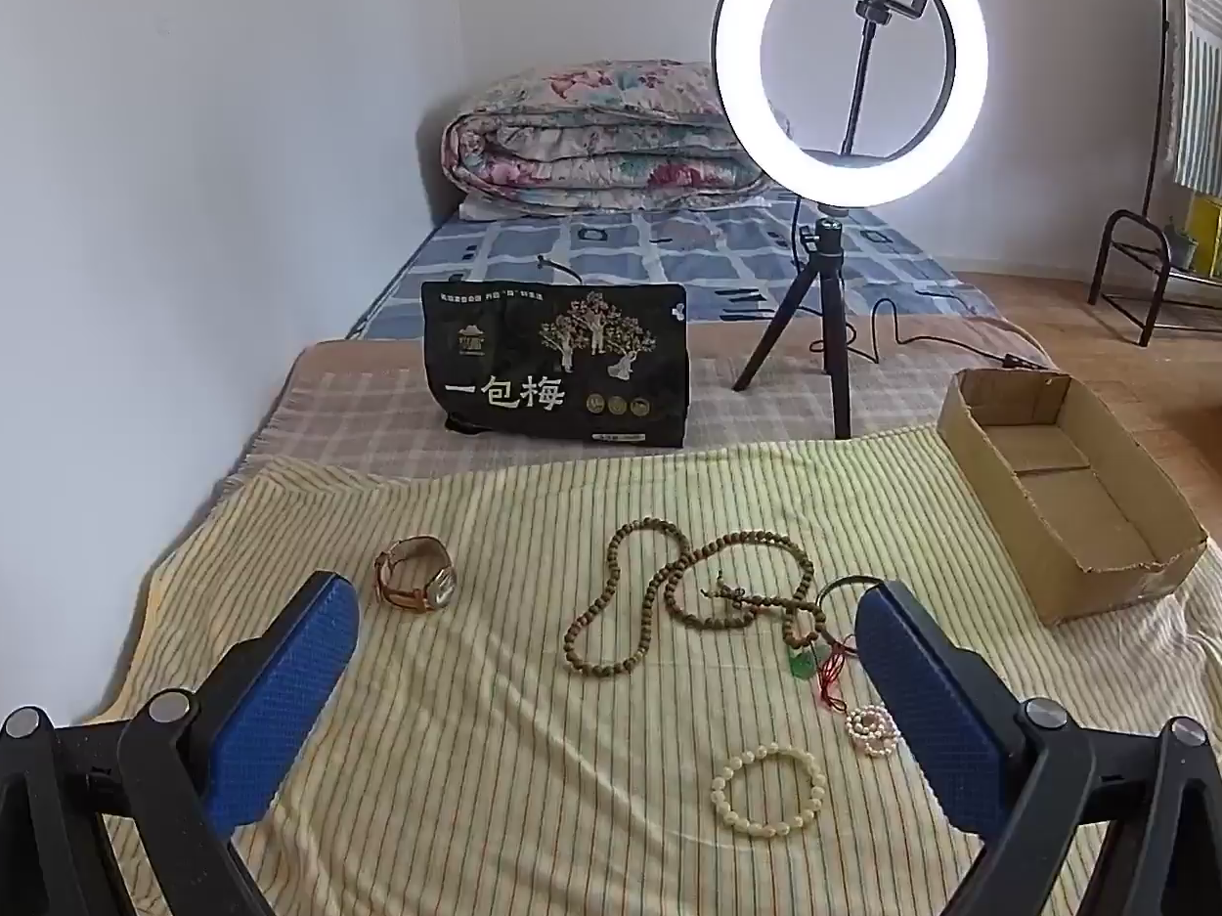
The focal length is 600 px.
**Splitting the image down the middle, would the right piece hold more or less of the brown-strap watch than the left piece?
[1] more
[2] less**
[2]

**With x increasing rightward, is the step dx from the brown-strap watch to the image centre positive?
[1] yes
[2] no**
[1]

